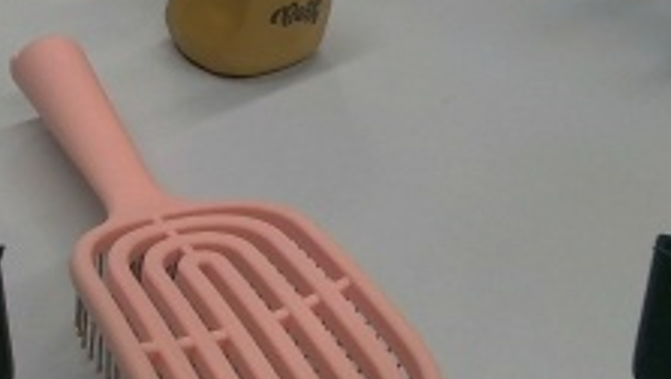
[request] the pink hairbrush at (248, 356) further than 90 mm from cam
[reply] yes
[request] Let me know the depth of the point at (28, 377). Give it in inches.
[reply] around 6.8 in
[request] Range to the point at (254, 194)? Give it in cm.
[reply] around 25.8 cm
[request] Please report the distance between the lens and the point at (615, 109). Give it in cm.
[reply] around 37.4 cm
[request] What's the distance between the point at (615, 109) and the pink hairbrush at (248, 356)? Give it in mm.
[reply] around 290 mm
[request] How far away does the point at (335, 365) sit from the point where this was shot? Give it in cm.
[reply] around 15.8 cm
